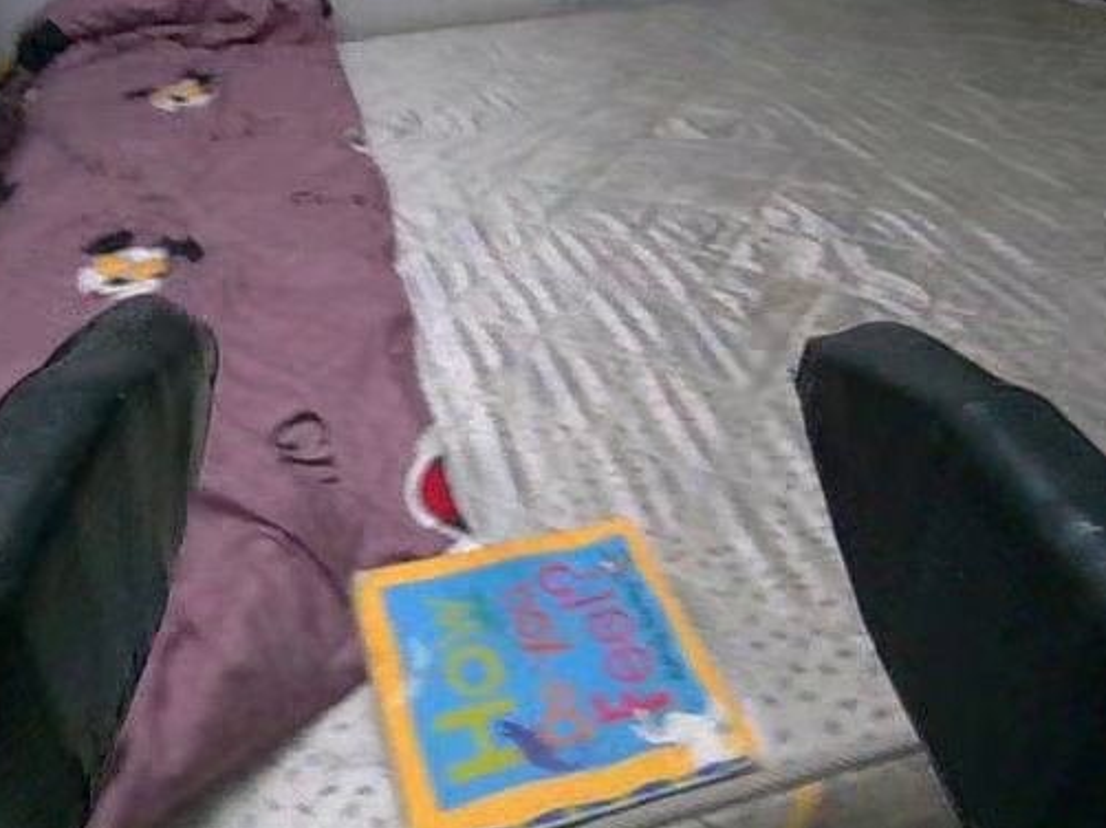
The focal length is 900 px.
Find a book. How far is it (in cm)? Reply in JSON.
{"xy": [549, 674], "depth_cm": 49.5}
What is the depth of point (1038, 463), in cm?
6.7
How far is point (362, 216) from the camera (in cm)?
93.8
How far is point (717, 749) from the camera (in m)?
0.46
